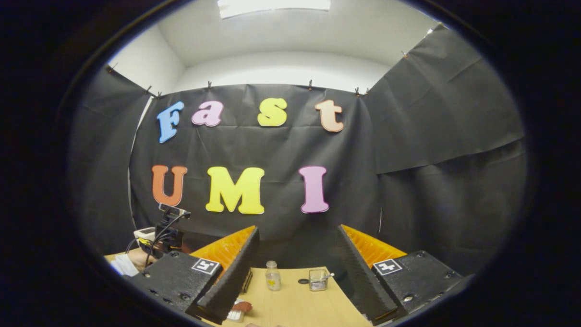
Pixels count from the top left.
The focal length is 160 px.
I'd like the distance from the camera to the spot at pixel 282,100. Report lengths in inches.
39.9 in
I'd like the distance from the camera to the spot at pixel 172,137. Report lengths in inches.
32.9 in
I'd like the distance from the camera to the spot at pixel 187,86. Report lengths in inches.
48.5 in
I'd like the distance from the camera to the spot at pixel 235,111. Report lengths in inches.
37.7 in
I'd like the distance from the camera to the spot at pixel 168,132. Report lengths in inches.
32.6 in
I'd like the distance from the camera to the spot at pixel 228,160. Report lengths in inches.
34.4 in
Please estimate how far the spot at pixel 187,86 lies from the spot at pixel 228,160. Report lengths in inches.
51.5 in
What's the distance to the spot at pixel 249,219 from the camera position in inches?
31.6 in
